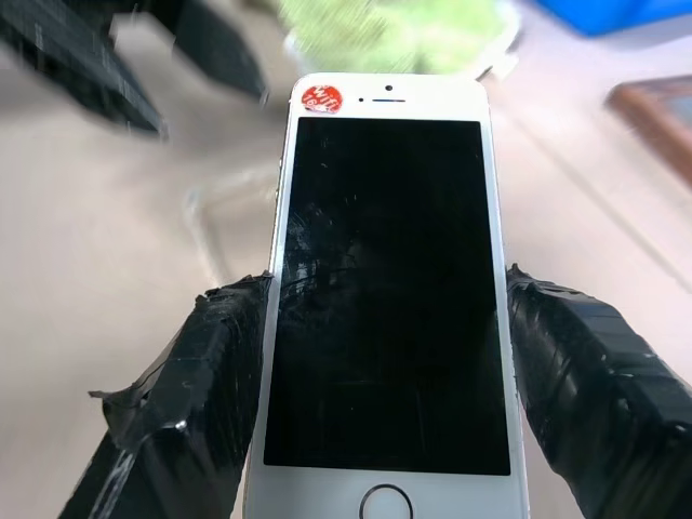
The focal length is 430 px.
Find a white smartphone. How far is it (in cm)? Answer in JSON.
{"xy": [387, 416], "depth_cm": 8.5}
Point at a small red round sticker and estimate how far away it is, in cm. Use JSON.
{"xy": [322, 97], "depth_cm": 11.7}
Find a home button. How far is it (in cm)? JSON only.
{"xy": [385, 502], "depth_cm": 7.9}
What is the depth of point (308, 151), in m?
0.112
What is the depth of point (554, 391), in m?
0.073
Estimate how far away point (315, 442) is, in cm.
8.4
